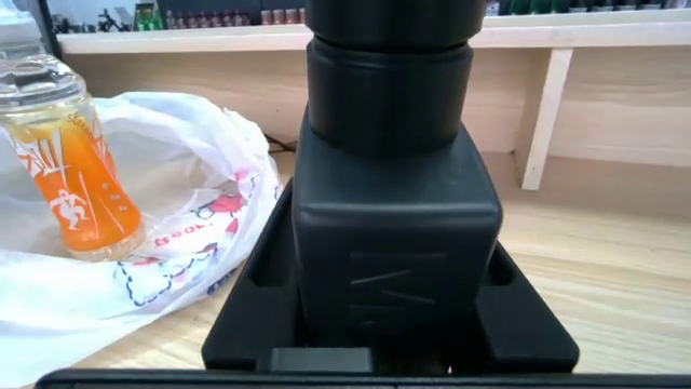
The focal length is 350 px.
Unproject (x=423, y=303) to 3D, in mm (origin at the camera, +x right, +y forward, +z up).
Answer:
(15, 67, -20)

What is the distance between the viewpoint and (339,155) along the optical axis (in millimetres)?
67

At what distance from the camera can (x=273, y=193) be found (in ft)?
1.179

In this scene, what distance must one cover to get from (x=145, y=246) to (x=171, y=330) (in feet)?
0.406

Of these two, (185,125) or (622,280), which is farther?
(185,125)

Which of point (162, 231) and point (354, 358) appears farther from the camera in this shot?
point (162, 231)

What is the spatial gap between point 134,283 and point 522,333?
0.949ft

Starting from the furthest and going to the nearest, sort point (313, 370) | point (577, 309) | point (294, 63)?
point (294, 63) → point (577, 309) → point (313, 370)

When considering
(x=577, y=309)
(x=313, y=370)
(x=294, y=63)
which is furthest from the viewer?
(x=294, y=63)

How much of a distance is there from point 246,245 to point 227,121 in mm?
173

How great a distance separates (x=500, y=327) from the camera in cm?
6.8

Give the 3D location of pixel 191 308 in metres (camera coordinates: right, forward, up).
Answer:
(-0.124, 0.285, -0.090)

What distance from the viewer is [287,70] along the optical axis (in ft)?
1.786

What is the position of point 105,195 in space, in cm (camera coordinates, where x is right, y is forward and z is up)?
(-22.2, 32.5, 0.2)

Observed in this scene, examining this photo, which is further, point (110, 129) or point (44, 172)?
point (110, 129)

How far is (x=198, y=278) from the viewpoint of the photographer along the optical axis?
0.274m

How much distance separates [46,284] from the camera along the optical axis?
27.2 cm

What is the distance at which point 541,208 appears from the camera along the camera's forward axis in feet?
1.245

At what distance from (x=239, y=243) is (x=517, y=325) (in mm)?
267

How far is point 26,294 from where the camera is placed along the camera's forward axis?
264 millimetres

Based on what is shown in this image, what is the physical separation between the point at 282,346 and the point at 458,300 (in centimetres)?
3.4

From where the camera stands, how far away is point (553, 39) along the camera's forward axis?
31.8cm

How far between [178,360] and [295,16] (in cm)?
183.5
